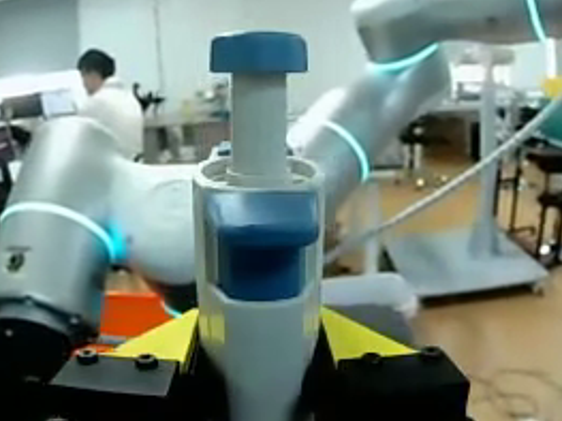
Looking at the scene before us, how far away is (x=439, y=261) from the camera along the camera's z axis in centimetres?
240.6

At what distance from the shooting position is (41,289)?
27.2 cm

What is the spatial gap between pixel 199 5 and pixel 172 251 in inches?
206.57

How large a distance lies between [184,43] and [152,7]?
0.639 m

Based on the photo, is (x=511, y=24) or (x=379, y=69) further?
(x=379, y=69)

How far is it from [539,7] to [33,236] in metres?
0.515

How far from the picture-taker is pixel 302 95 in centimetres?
517.6

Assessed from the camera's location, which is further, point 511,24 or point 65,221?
point 511,24

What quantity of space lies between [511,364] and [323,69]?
4186mm

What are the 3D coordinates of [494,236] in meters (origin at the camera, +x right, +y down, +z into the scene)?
(1.200, 0.176, 2.364)

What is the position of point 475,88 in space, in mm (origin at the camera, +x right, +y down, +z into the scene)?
(2362, -1391, 4972)

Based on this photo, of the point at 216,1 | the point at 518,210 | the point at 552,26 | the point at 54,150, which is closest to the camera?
the point at 54,150

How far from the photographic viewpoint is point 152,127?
4.096m

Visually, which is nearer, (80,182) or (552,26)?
(80,182)

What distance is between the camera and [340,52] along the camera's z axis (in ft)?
16.600

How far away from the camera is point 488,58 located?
1.946m

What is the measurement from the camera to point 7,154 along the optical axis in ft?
7.021

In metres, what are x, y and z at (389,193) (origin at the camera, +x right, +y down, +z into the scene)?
(0.967, -0.136, 3.957)

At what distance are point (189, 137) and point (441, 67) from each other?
3827mm

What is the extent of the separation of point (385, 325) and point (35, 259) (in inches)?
22.39

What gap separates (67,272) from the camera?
0.953ft

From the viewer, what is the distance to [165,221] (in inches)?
12.35

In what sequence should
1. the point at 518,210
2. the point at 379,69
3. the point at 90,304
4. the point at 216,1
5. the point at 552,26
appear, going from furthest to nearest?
the point at 216,1
the point at 518,210
the point at 379,69
the point at 552,26
the point at 90,304
